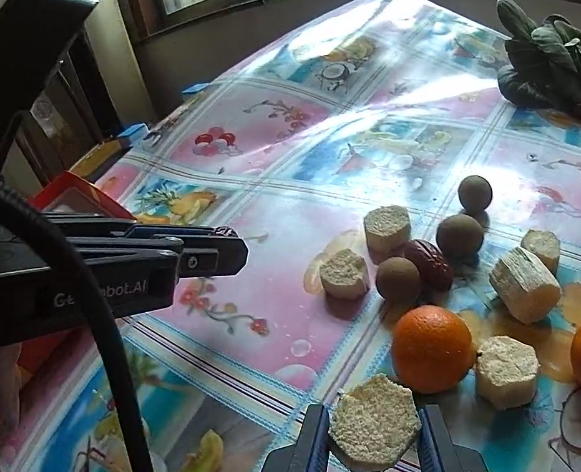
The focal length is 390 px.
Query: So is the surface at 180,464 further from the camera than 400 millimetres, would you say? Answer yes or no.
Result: no
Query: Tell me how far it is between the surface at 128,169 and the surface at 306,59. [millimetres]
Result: 237 millimetres
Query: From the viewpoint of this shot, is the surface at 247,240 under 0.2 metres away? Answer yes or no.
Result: no
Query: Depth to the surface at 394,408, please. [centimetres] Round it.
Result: 10 centimetres
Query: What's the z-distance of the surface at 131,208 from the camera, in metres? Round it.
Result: 0.35 metres
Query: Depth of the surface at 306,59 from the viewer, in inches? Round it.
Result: 17 inches
